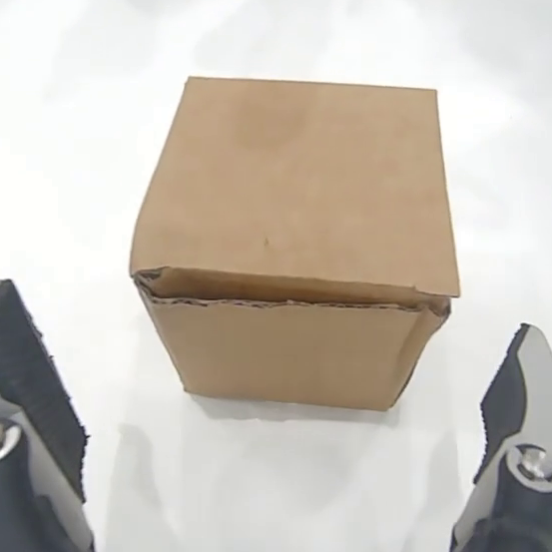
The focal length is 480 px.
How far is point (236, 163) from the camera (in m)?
0.14
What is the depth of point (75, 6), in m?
0.33
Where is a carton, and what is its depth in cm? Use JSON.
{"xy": [295, 240], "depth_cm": 12.1}
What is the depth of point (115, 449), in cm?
18.2
